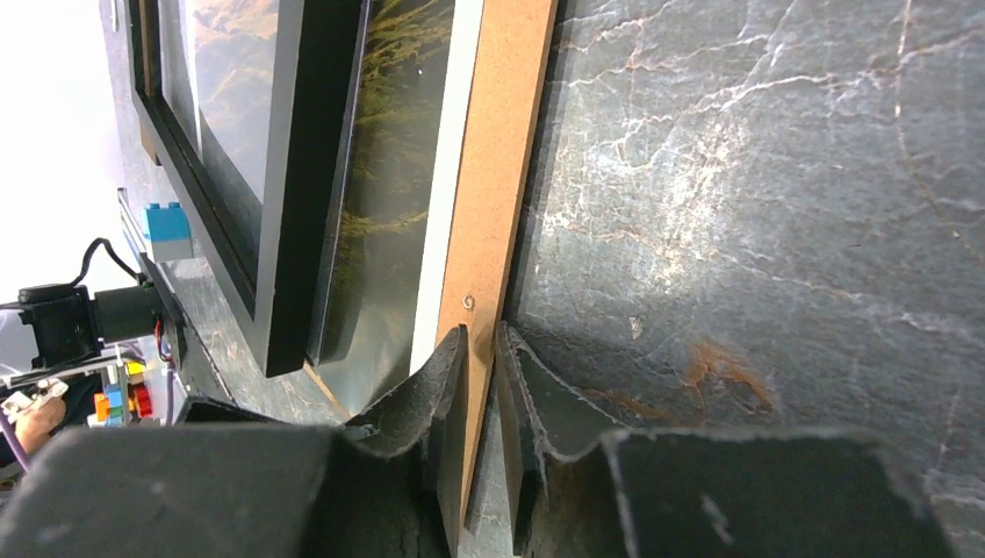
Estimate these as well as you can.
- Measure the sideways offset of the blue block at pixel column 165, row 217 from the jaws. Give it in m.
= left 0.292
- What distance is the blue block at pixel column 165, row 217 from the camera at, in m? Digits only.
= 0.451
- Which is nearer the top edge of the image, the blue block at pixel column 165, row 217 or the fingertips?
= the blue block at pixel column 165, row 217
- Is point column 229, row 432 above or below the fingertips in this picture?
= below
